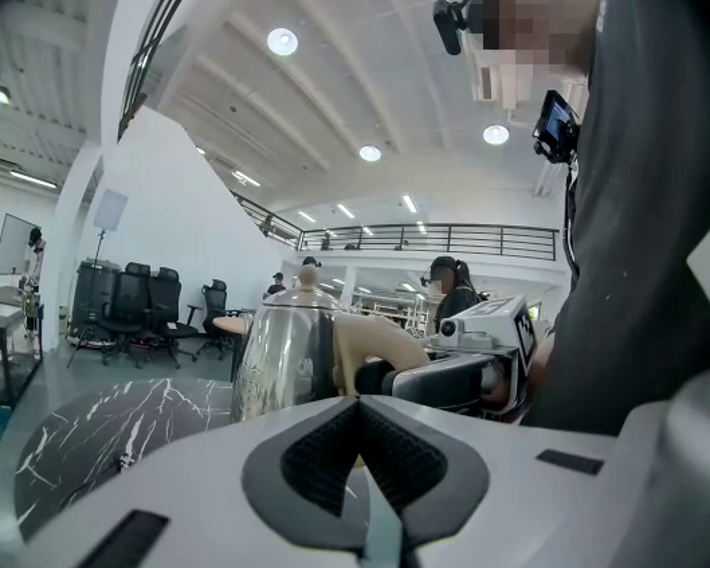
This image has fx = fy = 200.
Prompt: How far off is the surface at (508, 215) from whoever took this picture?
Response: 4.164 metres

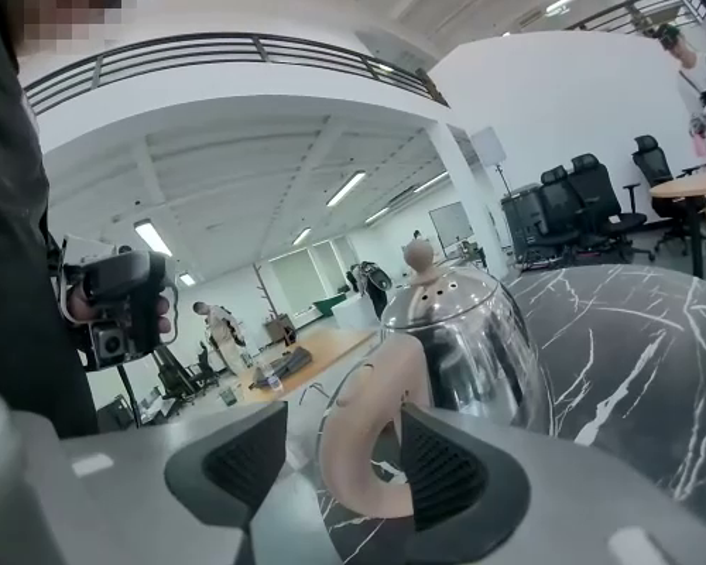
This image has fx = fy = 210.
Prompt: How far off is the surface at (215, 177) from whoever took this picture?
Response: 2.096 metres

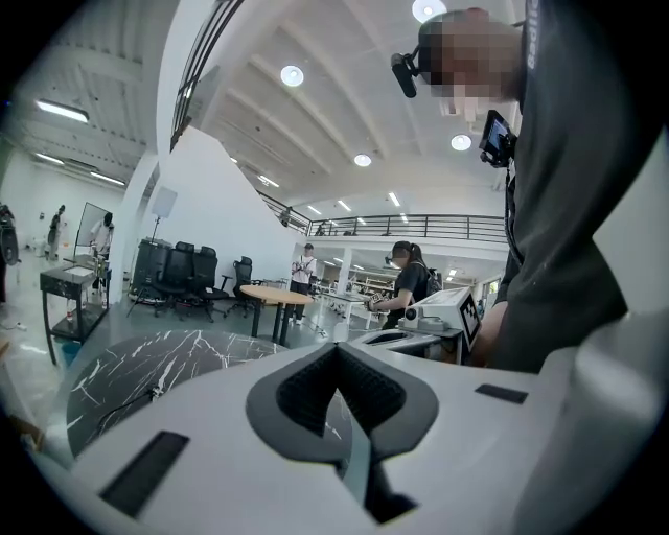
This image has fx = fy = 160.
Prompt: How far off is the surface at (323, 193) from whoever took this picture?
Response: 6.629 metres

